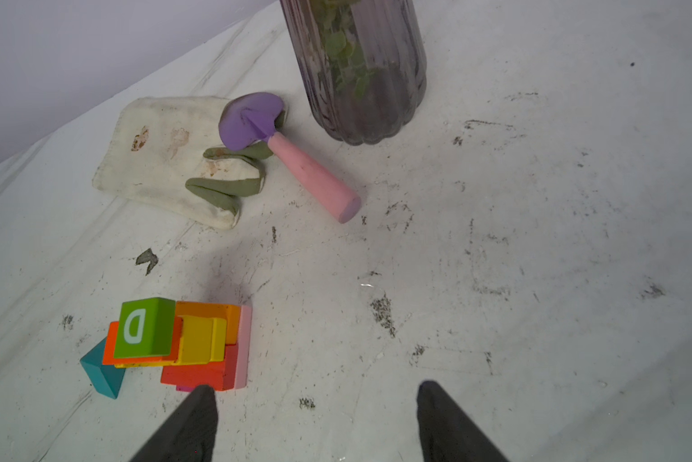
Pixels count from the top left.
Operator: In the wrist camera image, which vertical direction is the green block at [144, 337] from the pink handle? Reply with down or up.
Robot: down
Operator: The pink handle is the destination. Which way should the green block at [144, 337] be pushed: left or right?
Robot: right
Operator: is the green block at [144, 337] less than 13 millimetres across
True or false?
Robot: False.
